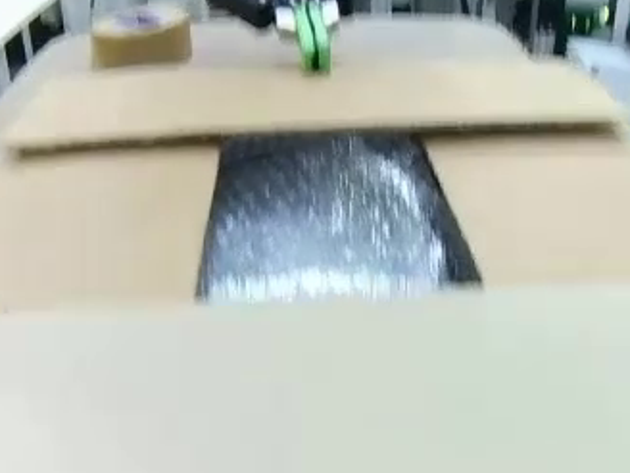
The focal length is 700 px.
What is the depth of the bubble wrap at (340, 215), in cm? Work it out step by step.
Physical size ≈ 10.5 cm
Edges: (210, 219), (452, 212)
Size in the image = √((452 − 210)² + (219 − 212)²) = 242 px
Depth = focal length × physical size ÷ size in the image = 700 × 10.5 ÷ 242 = 30.4 cm
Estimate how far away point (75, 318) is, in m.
0.217
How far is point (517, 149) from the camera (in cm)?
33.6
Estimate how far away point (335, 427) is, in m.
0.151
